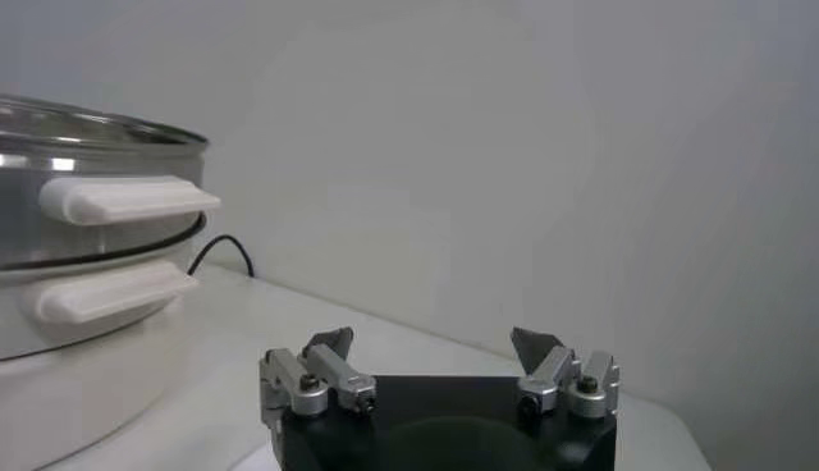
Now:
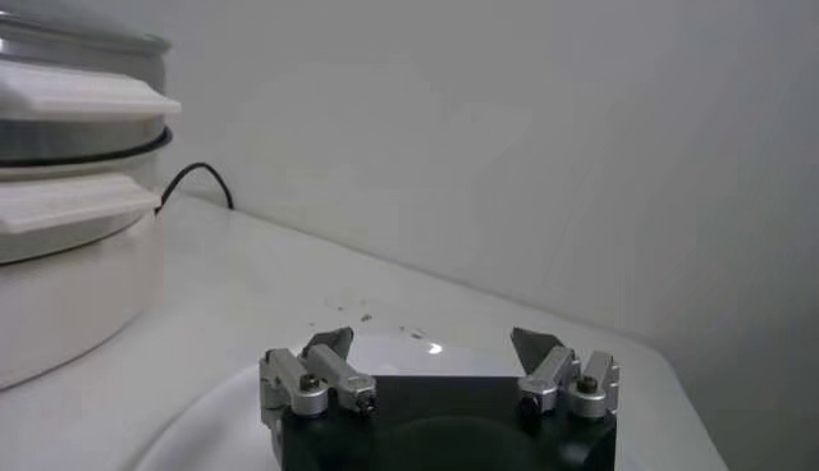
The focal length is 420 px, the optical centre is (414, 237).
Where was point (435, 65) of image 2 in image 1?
[442, 144]
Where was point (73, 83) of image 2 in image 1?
[136, 192]
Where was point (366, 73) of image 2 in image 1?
[379, 151]
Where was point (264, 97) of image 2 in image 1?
[285, 174]
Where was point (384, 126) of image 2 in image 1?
[396, 198]
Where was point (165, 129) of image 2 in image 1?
[201, 214]
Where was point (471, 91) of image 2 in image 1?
[476, 166]
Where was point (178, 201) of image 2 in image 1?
[203, 271]
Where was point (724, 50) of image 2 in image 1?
[707, 126]
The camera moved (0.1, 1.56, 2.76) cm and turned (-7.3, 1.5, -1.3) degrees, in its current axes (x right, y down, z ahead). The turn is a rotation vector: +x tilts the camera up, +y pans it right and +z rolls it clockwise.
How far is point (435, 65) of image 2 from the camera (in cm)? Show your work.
Match in image 1: (442, 144)
Lens distortion: small
With the camera's turn undone = (442, 144) rotated by (7.3, -1.5, 1.3) degrees = (435, 87)
Disparity in y = 87 − 65 = 22 px
Pixels from centre = 87 − 237 = -150 px
Depth = (focal length × move down − pixels from centre × move ahead) / disparity = (420 × 1.56 − (-150) × 2.76) / 22 = (655.2 − (-414)) / 22 = 1069.2 / 22 = 48.6 cm
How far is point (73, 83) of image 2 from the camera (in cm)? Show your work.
Match in image 1: (136, 192)
Lens distortion: small
With the camera's turn undone = (136, 192) rotated by (7.3, -1.5, 1.3) degrees = (115, 129)
Disparity in y = 129 − 83 = 46 px
Pixels from centre = 129 − 237 = -108 px
Depth = (focal length × move down − pixels from centre × move ahead) / disparity = (420 × 1.56 − (-108) × 2.76) / 46 = (655.2 − (-298.08)) / 46 = 953.28 / 46 = 20.7 cm
